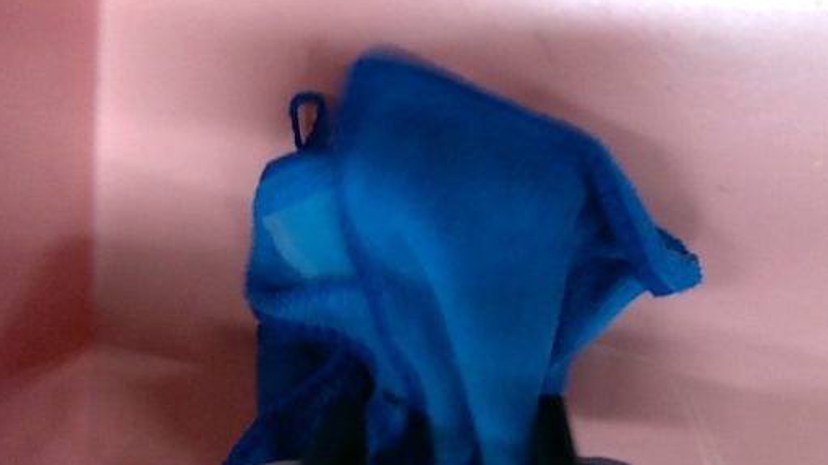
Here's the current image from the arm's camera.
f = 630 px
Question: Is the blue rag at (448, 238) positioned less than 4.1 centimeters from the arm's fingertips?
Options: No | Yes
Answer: No

